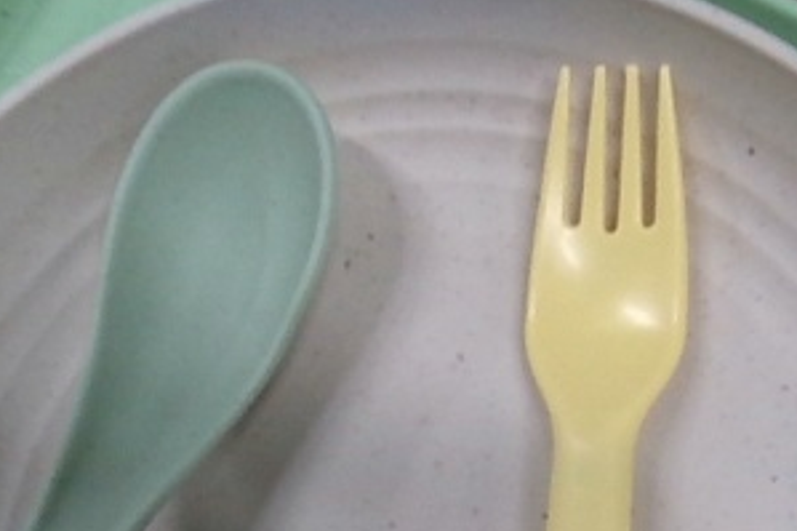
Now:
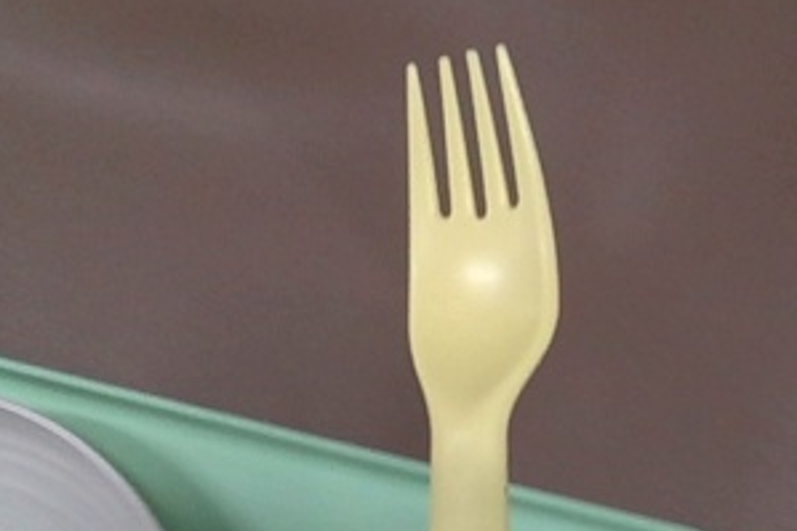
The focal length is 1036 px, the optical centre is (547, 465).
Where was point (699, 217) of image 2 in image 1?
out of view
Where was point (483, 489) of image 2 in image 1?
moved
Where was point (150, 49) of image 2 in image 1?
out of view
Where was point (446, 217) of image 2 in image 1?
moved
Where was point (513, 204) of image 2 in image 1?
moved
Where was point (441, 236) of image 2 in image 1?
moved
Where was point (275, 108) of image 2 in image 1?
out of view
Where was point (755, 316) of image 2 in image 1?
out of view
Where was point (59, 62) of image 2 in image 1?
out of view
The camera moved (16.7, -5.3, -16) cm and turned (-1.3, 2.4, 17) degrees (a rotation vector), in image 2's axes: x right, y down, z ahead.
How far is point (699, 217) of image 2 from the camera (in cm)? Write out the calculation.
Same point in image 1: out of view, so can't triangulate
Depth by eye: about 32.6 cm
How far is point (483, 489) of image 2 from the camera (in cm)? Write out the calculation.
Same point in image 1: it moved, so can't triangulate
Depth by eye: about 16.0 cm
